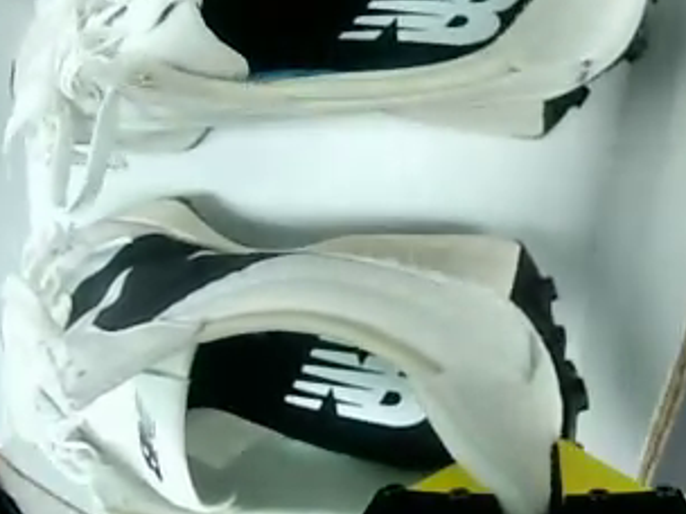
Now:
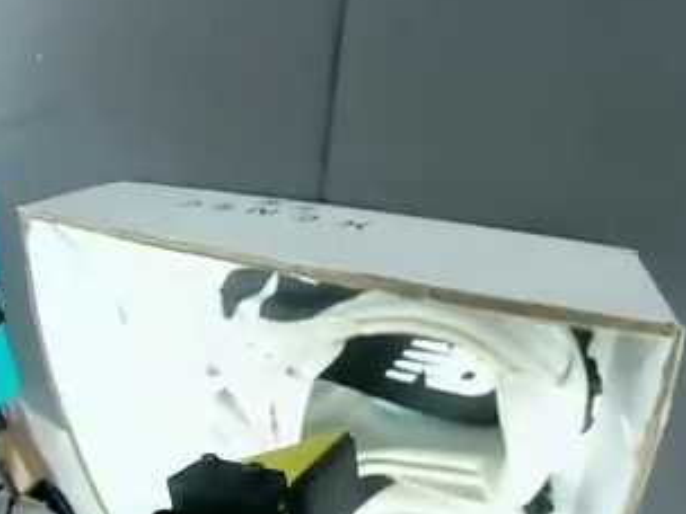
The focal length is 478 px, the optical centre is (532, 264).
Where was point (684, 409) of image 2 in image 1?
out of view
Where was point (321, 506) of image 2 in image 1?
on the gripper
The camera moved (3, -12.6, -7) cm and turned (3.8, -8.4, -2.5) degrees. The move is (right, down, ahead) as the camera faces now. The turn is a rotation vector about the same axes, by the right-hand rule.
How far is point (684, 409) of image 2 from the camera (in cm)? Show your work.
Same point in image 1: out of view, so can't triangulate
Depth ≈ 26.5 cm
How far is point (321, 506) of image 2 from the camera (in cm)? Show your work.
Same point in image 1: it moves with the camera, so can't triangulate
Depth ≈ 8.2 cm
